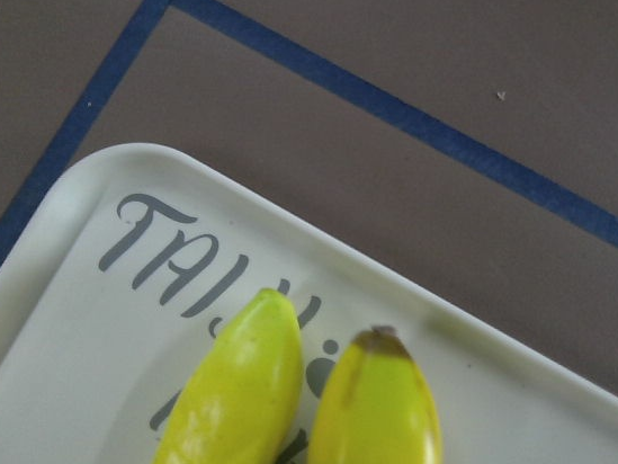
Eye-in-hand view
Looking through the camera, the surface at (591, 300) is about 17.2 centimetres away.
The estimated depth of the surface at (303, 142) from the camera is 18.5 centimetres.
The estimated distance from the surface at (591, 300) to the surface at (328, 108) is 11.1 centimetres.
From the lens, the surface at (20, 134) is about 19.2 centimetres away.
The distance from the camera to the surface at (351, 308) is 17.5 centimetres.
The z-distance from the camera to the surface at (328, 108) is 18.6 centimetres.
